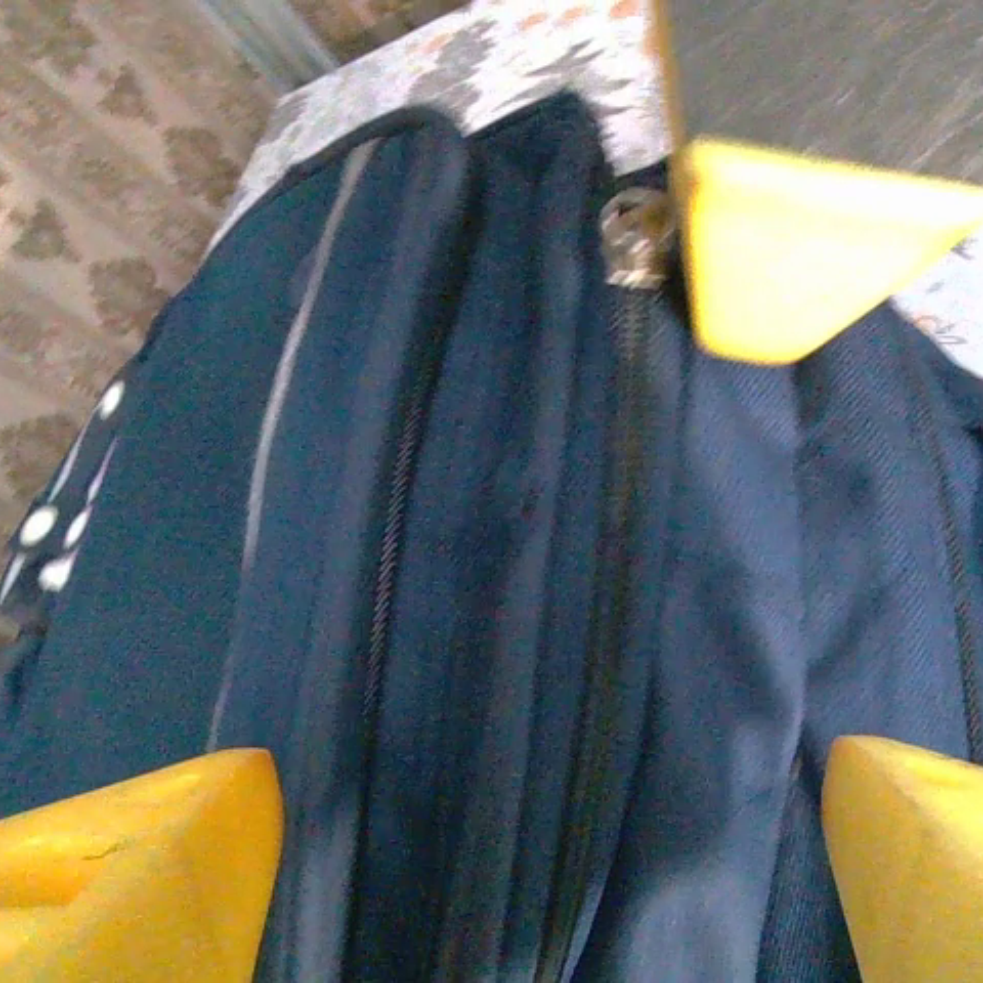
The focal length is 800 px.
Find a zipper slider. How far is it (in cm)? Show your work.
Location: (635, 216)
Endpoints: (637, 187), (637, 287)
Span in the image = 287 - 187 = 100 px
Physical span ≈ 1.5 cm
Distance = focal length · physical span / span in the image = 800 · 1.5 / 100 = 12.0 cm
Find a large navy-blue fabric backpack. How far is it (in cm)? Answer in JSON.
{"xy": [549, 584], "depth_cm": 11.6}
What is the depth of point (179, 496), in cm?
21.4
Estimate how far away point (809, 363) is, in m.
0.139
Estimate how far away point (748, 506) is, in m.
0.118
